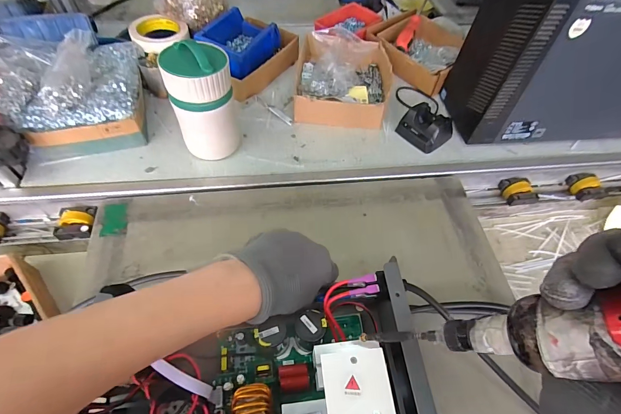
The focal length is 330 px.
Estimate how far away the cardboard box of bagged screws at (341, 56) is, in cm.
66.4
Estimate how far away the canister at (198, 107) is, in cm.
51.1
